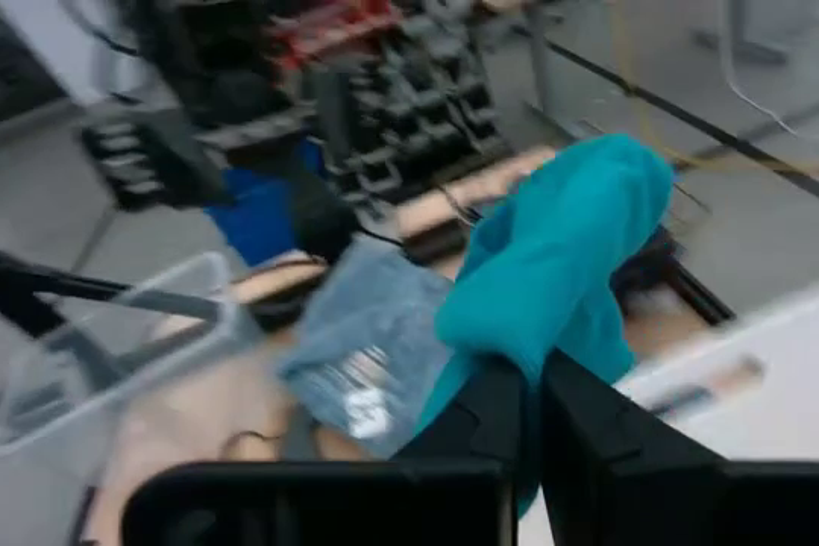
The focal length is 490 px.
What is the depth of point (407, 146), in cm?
235.8
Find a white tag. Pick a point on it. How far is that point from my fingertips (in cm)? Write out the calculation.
Where the fingertips would meet: at (519, 358), depth ≈ 10.9 cm
White tag: at (367, 411), depth ≈ 49.7 cm
Ahead = object depth - fingertip depth = 49.7 - 10.9 = 38.8 cm
Right of the fingertips ≈ -11.6 cm
Down from the fingertips ≈ 12.0 cm
Distance = sqrt(ahead^2 + right^2 + down^2) = sqrt(38.8^2 + (-11.6)^2 + 12.0^2) = 42.2 cm
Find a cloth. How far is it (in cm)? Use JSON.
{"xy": [528, 304], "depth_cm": 9.7}
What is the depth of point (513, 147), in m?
2.649
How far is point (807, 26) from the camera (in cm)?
285.9
